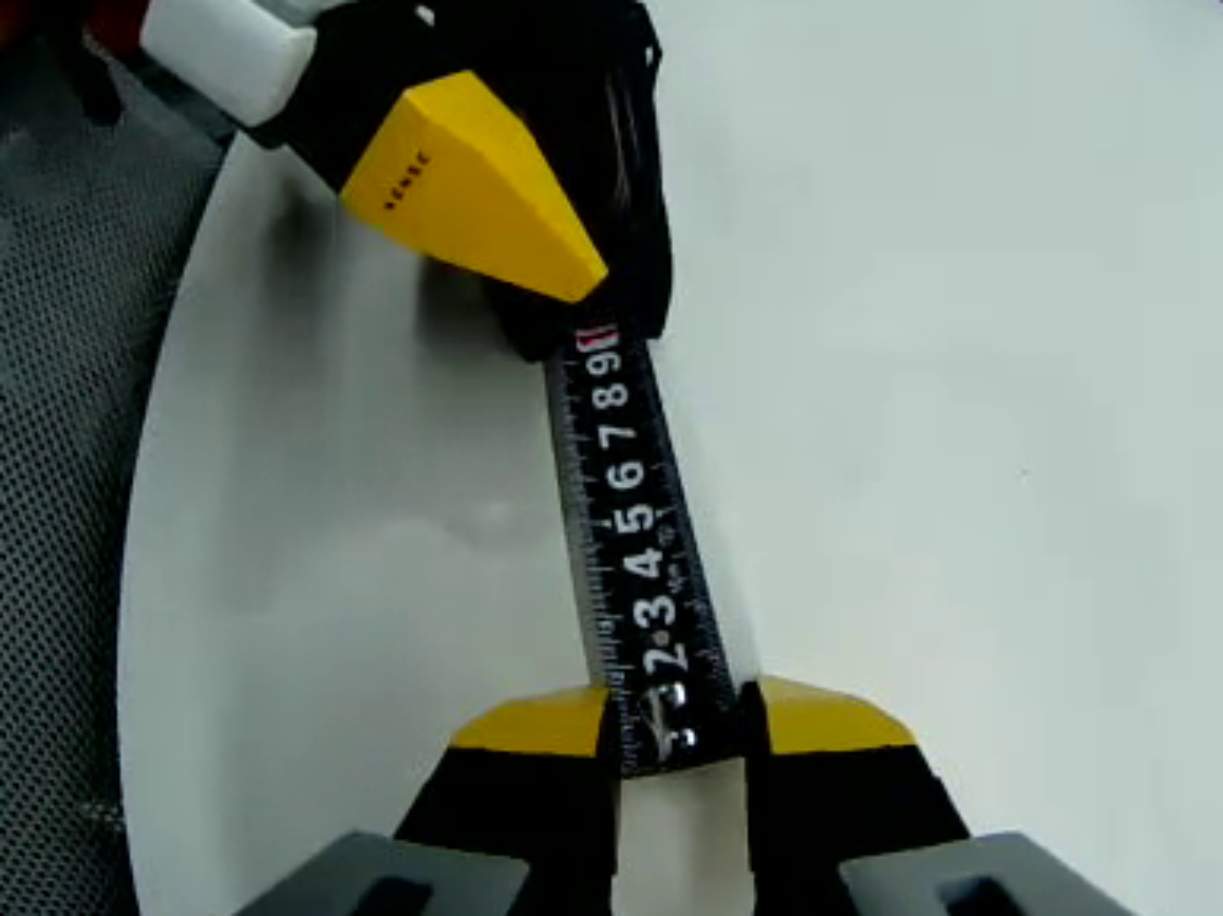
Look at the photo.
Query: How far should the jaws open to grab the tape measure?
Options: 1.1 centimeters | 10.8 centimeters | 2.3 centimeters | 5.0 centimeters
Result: 2.3 centimeters
